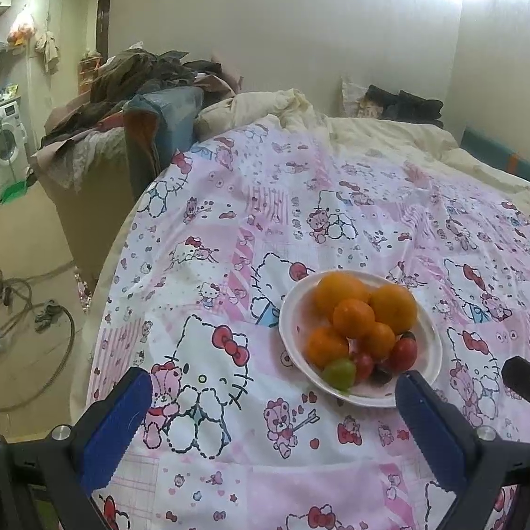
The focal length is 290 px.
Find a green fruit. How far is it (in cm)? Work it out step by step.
Pixel: (340, 373)
Edge pixels: (332, 386), (350, 359)
Size in the image = √((350 - 332)² + (386 - 359)²) = 32 px
Real size ≈ 3.0 cm
Depth = focal length · real size / size in the image = 290 · 3.0 / 32 = 27.2 cm
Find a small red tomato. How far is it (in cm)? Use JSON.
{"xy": [402, 359], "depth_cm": 28.9}
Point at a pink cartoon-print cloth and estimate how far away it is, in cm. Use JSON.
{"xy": [243, 471], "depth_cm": 20.1}
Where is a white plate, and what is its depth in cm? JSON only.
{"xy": [298, 316], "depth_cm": 33.1}
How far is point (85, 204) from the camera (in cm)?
64.5
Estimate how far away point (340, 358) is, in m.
0.27
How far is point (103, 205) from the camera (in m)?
0.65
